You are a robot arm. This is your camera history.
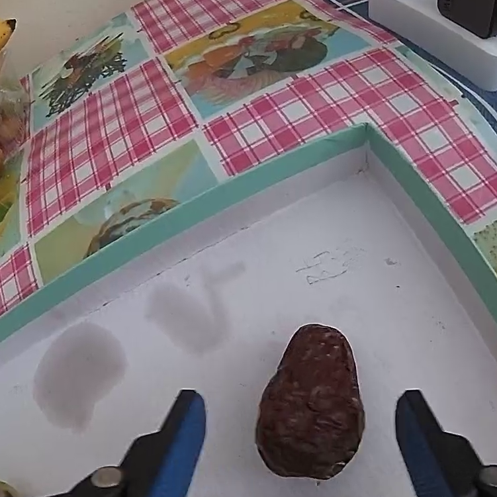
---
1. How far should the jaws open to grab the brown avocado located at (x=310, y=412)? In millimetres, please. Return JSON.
{"estimate_mm": 34}
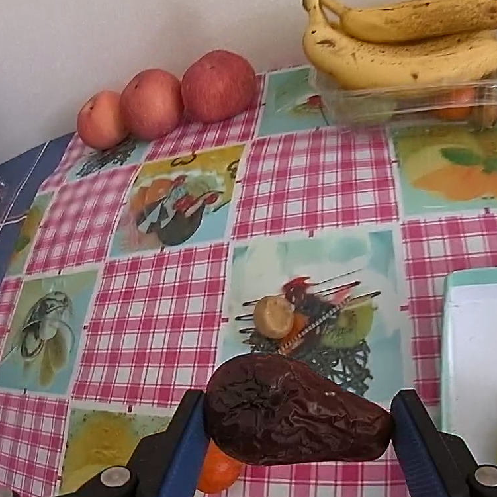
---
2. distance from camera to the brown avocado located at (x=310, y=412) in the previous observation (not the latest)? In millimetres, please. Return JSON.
{"estimate_mm": 123}
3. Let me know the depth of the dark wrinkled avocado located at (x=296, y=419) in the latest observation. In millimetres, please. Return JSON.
{"estimate_mm": 105}
